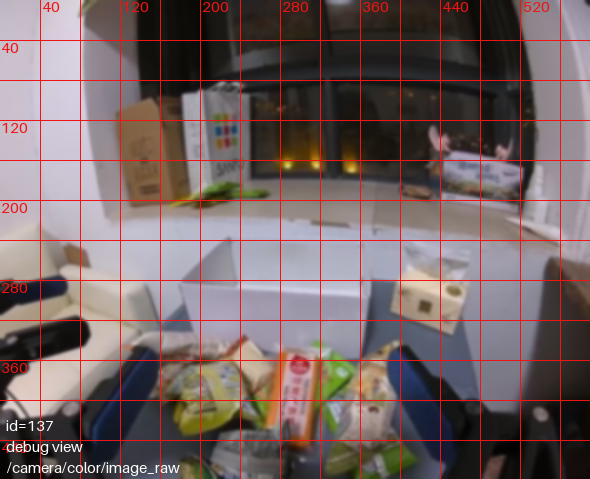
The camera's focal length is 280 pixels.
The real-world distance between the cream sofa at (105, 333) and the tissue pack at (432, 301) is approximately 40.7 in.
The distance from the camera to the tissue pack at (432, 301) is 16.6 in.
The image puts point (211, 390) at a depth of 10.1 in.
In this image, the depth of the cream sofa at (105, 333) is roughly 31.4 in.
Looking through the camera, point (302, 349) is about 13.8 in away.
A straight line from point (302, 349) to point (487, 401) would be 30.9 in long.
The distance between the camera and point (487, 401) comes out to 24.5 in.
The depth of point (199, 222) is 28.0 in.
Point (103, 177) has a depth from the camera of 31.8 in.
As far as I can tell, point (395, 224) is 22.6 in from the camera.
